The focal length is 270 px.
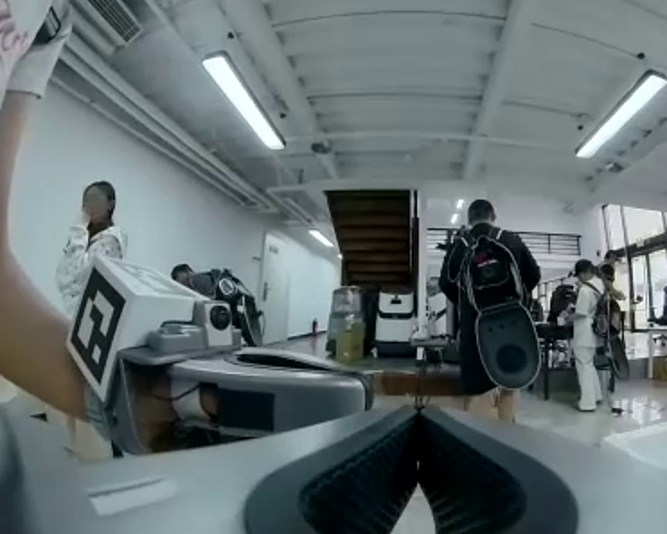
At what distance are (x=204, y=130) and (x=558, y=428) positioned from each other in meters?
4.47

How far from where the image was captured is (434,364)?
305.3cm

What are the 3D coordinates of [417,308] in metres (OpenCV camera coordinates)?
(1.210, 0.609, 3.797)

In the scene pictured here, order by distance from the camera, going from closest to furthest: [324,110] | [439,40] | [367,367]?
[439,40] < [324,110] < [367,367]

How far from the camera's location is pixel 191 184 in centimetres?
318.0

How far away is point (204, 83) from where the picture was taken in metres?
2.21

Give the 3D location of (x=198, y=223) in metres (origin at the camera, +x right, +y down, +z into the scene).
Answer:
(-1.659, -0.520, 3.370)

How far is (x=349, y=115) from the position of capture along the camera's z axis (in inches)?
98.47

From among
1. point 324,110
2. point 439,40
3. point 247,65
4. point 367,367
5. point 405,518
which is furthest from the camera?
point 367,367

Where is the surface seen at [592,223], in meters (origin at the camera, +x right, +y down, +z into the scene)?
(5.097, -0.992, 3.799)

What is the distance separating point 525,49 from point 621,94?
0.98 m

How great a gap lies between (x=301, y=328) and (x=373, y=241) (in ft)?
9.16

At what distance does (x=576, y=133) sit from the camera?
5.939 ft

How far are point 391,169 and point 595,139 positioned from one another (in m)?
2.27

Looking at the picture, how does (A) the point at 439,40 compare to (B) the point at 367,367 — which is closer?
(A) the point at 439,40

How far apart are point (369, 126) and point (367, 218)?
5.406ft

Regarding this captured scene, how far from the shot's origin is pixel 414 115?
2.32 m

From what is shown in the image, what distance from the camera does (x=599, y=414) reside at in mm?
1408

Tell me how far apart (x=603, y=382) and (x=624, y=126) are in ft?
9.03

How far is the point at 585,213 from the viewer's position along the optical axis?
3.87 m

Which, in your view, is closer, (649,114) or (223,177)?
(649,114)

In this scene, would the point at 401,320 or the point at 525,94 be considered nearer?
the point at 525,94

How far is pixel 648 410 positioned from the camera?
1143 millimetres
